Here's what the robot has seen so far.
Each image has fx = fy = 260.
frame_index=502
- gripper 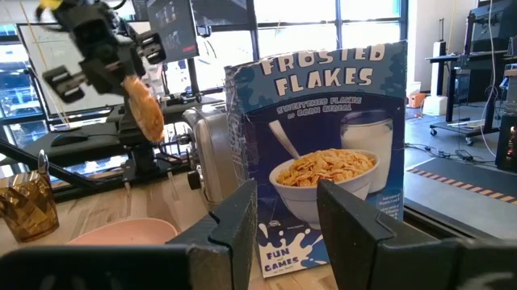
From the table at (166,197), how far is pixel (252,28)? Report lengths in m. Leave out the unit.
3.34
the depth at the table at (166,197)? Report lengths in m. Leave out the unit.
0.61
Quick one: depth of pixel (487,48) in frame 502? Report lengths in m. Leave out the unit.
2.78
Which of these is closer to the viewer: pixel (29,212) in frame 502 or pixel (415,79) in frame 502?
pixel (29,212) in frame 502
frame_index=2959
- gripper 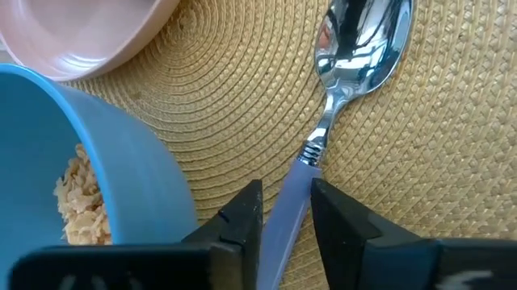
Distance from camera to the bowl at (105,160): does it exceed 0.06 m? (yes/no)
Yes.
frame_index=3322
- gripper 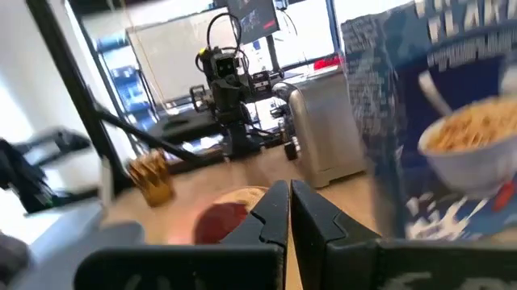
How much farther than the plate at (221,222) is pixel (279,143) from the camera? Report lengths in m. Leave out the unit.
0.45
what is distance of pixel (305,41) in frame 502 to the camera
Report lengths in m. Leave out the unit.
3.70
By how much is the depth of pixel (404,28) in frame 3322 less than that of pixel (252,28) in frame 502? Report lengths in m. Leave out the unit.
3.27
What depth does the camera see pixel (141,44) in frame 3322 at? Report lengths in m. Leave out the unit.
3.18
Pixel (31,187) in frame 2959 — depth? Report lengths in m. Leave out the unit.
0.15
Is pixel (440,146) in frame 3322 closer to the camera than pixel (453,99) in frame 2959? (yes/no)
No.
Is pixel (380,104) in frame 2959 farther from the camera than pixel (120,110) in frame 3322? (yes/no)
No.
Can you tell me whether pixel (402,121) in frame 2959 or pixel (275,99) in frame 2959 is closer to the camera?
pixel (402,121) in frame 2959
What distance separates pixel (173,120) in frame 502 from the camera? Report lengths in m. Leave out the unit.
1.09
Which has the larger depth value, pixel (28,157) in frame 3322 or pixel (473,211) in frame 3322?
pixel (28,157) in frame 3322
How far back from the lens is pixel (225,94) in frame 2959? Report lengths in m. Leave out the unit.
0.14
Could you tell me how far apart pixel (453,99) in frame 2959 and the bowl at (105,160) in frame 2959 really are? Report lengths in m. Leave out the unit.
0.12
